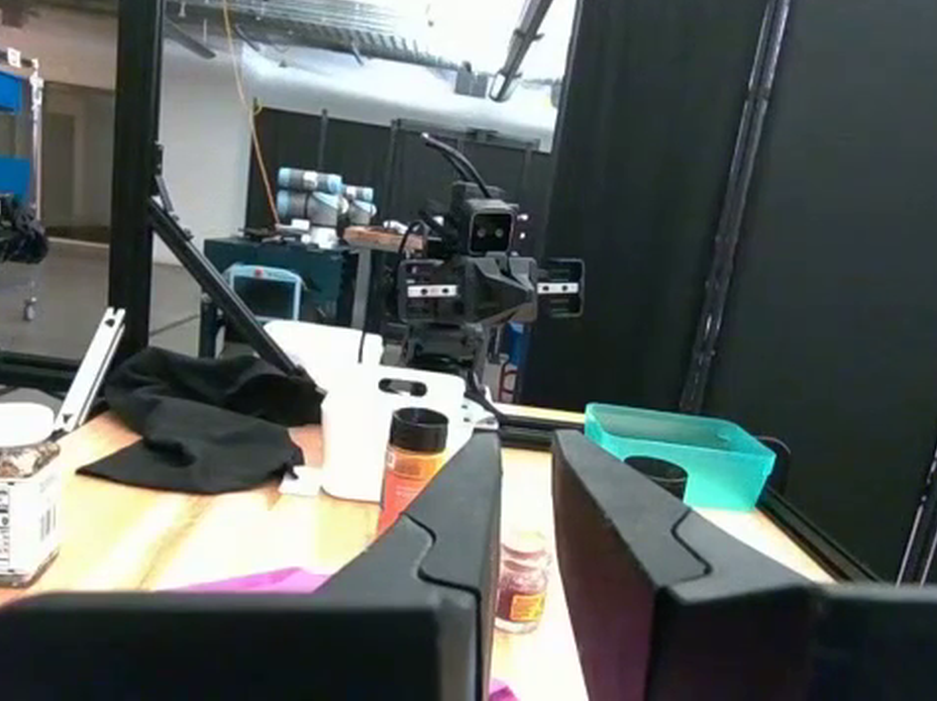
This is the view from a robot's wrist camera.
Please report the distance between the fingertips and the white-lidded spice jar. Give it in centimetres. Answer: 39.4
